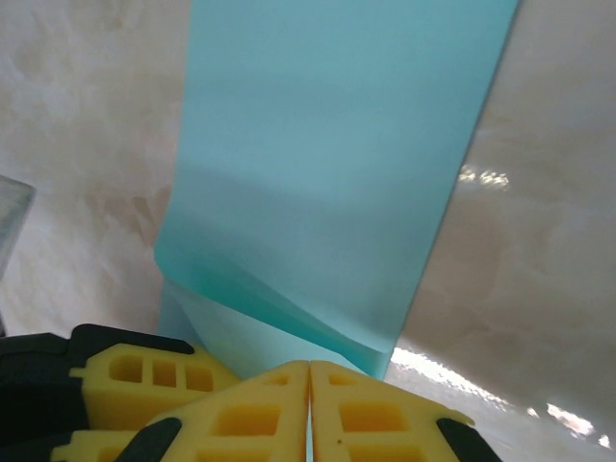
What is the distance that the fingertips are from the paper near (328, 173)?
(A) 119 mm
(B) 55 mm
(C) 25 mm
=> (B)
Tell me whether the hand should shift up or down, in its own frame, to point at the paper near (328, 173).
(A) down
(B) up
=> (B)
